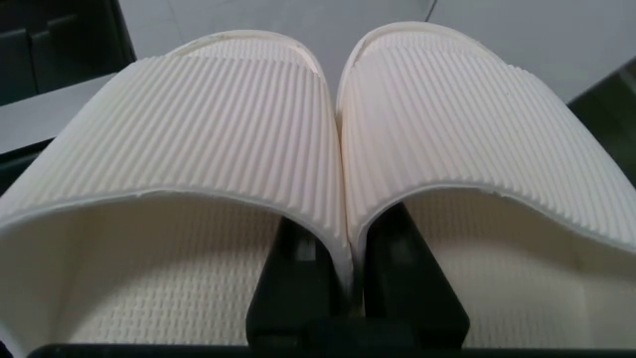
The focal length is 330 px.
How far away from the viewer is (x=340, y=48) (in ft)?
2.69
